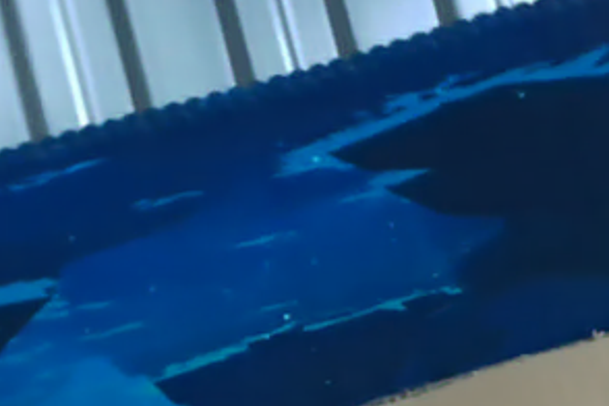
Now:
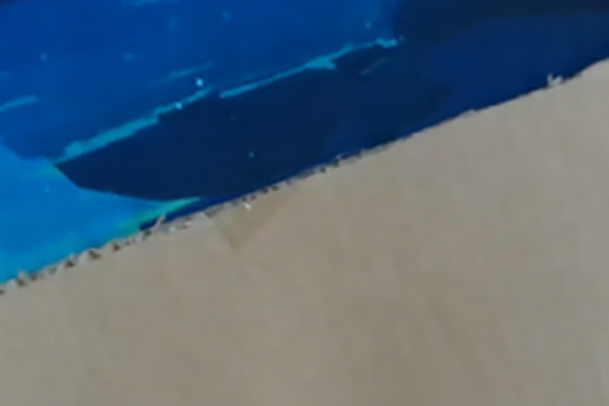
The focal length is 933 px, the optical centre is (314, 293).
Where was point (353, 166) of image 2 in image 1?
[418, 399]
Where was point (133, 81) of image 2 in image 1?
[228, 314]
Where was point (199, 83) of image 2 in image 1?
[286, 318]
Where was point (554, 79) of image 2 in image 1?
[598, 333]
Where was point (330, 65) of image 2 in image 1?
[401, 307]
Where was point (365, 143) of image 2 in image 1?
[430, 378]
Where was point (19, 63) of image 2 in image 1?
[130, 293]
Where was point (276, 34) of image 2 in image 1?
[355, 279]
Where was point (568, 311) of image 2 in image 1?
out of view
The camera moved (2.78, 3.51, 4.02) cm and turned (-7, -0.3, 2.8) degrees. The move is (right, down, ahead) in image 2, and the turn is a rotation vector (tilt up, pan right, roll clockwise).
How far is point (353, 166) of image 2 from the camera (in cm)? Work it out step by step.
In image 1: (418, 399)
Lens distortion: small
Corrected for the turn = (418, 399) rotated by (7, 0.3, -2.8) degrees = (425, 279)
Disparity in y = 279 - 166 = 113 px
Pixels from centre = 279 - 293 = -14 px
Depth = (focal length · move down - pixels from centre · move ahead) / disparity = (933 · 3.51 - (-14) · 4.02) / 113 = (3274.83 - (-56.28)) / 113 = 3331.11 / 113 = 29.5 cm
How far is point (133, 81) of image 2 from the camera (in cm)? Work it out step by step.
In image 1: (228, 314)
Lens distortion: small
Corrected for the turn = (228, 314) rotated by (7, 0.3, -2.8) degrees = (231, 204)
Disparity in y = 204 - 81 = 123 px
Pixels from centre = 204 - 293 = -89 px
Depth = (focal length · move down - pixels from centre · move ahead) / disparity = (933 · 3.51 - (-89) · 4.02) / 123 = (3274.83 - (-357.78)) / 123 = 3632.61 / 123 = 29.5 cm
